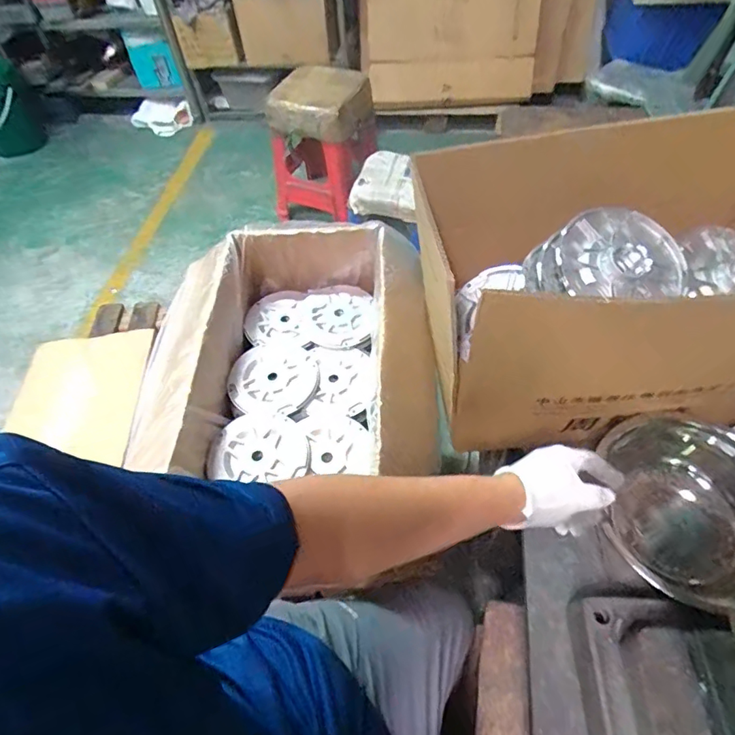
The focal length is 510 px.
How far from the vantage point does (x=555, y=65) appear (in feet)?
6.62

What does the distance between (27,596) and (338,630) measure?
0.45 meters

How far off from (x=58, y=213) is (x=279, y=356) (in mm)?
1765

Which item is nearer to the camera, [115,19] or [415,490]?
[415,490]

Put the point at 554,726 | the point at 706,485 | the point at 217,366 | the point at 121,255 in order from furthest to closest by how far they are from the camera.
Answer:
the point at 121,255
the point at 217,366
the point at 706,485
the point at 554,726

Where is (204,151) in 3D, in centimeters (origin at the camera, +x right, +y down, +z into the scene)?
(-71.3, -94.6, 221.2)

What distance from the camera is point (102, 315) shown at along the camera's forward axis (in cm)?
168.2

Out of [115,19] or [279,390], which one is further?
[115,19]

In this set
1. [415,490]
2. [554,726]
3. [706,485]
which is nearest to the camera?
[415,490]

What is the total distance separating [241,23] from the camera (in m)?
1.92

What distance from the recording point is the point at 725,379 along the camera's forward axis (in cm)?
61.2

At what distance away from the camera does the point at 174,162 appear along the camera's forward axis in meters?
2.27

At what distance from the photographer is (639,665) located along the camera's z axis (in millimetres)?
501

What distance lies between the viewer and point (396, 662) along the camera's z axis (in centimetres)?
56.5

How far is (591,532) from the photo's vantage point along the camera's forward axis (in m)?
0.63

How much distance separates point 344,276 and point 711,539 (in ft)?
2.07

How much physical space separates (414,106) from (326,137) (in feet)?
1.81

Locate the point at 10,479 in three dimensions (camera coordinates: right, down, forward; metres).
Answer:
(-0.143, 0.045, 0.203)

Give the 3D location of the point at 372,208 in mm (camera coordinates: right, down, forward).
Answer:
(17, -501, 1590)

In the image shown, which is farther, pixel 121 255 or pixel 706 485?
pixel 121 255

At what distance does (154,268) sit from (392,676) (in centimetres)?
172.1

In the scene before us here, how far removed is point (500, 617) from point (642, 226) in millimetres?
622

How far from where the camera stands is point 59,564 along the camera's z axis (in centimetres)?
19.4
